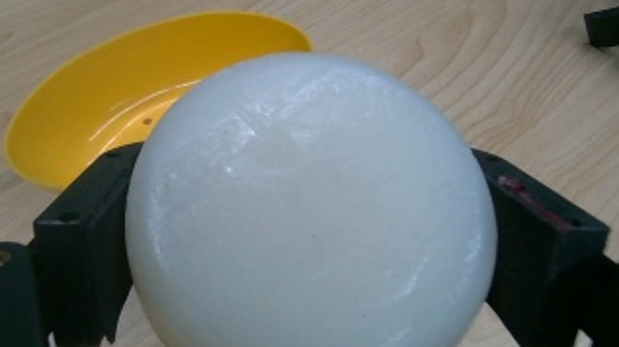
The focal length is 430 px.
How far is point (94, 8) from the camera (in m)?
0.276
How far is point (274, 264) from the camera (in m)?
0.066
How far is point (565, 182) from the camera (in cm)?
21.4
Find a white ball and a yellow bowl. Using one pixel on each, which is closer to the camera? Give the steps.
White ball: pixel (313, 219), depth ≈ 6.9 cm
Yellow bowl: pixel (94, 108), depth ≈ 18.5 cm
Depths: 6.9 < 18.5
Closer to the camera: white ball
